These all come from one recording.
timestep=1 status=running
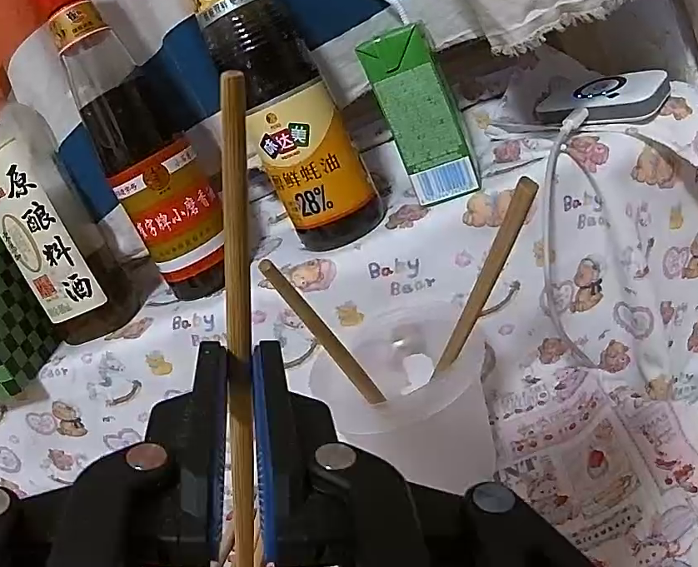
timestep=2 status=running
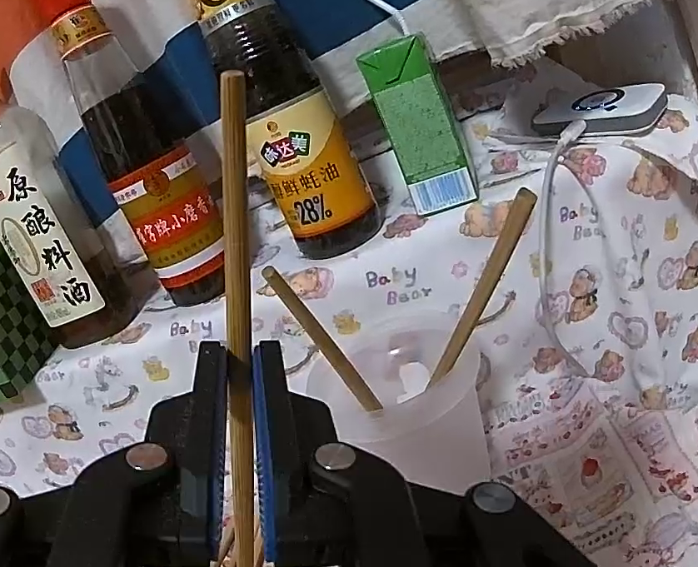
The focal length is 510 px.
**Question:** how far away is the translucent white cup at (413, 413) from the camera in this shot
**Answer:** around 0.241 metres

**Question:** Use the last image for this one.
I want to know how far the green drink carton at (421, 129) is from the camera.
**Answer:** around 0.295 metres

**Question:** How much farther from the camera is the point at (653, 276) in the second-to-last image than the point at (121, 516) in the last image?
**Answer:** 0.254 metres

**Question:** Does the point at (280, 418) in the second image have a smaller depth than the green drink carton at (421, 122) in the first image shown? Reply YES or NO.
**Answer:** YES

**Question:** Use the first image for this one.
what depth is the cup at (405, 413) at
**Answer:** around 0.239 metres

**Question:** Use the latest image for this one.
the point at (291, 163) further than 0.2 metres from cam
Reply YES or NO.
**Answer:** YES

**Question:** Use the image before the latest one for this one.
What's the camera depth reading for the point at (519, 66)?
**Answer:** around 0.366 metres

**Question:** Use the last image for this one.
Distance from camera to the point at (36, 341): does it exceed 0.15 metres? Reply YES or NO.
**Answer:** YES

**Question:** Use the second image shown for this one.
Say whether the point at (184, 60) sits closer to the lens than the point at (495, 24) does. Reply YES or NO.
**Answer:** NO

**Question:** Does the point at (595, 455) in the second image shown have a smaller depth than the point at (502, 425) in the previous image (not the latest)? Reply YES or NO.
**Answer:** YES

